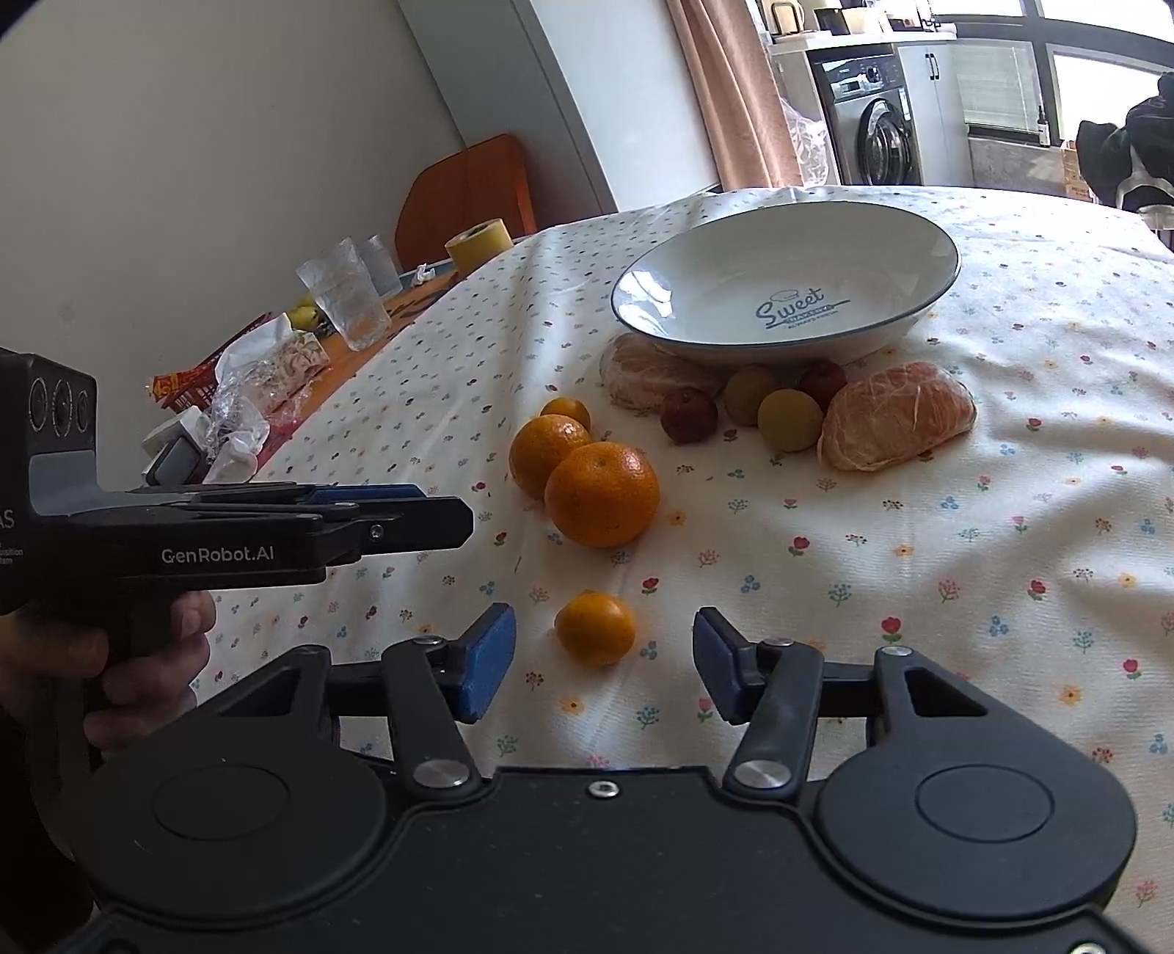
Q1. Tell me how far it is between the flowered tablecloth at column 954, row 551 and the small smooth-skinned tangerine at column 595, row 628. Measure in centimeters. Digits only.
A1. 12.3

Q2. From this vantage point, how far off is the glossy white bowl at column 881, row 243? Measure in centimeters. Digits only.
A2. 29.3

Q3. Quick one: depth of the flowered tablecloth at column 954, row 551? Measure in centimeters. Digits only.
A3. 15.3

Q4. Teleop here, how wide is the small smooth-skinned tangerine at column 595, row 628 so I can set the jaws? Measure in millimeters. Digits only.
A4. 26

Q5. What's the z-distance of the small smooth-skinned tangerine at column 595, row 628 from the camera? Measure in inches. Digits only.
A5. 6.9

